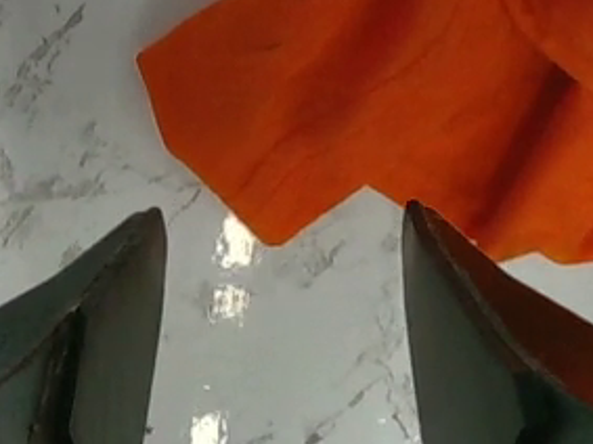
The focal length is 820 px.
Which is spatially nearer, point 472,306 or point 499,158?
point 472,306

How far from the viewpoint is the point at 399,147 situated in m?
0.18

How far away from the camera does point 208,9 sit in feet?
0.52

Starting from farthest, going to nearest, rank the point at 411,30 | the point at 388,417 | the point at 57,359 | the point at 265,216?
the point at 388,417 → the point at 265,216 → the point at 411,30 → the point at 57,359

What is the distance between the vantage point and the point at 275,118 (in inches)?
6.63

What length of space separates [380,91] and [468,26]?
0.93 inches

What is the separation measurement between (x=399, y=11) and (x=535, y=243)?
2.81 inches

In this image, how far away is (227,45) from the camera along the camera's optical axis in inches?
6.29

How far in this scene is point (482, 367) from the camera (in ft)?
0.29

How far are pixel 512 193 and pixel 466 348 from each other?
0.340ft

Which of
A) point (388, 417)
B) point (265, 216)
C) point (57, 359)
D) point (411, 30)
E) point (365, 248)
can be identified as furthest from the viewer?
point (388, 417)

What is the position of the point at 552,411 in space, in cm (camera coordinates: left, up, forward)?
(-2.1, -1.5, 6.9)

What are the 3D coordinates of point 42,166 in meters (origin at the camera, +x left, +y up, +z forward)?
(0.053, 0.012, 0.171)

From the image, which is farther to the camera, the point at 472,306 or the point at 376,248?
the point at 376,248

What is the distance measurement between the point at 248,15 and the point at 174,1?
0.02 metres

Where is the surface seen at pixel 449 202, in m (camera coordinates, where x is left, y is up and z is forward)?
(-0.037, 0.005, 0.199)

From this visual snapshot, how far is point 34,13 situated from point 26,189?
3.8 centimetres

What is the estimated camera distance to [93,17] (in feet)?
0.52

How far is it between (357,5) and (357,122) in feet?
0.08

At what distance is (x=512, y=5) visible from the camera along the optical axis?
16.9 centimetres

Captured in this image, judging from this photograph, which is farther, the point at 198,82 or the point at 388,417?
the point at 388,417

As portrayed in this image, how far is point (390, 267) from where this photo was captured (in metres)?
0.21

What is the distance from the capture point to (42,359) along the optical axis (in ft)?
0.28
